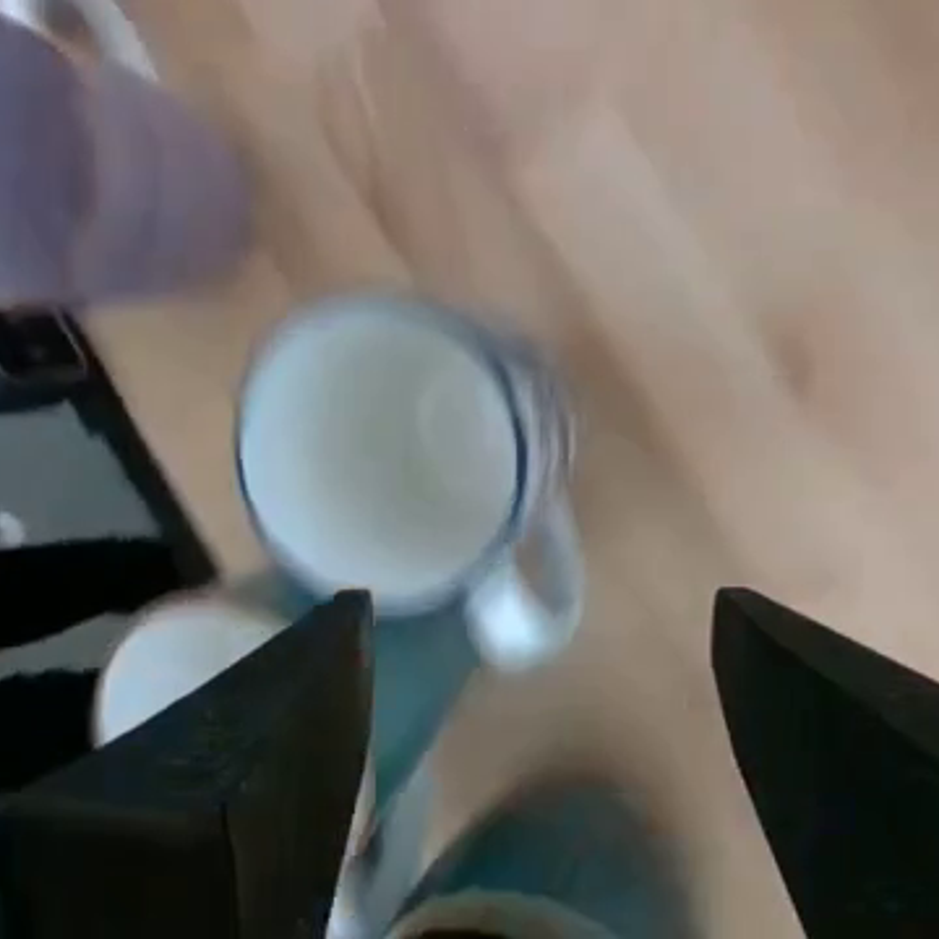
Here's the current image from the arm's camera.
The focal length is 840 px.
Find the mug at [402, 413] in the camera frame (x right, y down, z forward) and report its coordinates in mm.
(-18, -16, 215)
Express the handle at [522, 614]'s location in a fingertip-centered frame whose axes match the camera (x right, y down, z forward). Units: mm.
(3, 17, 112)
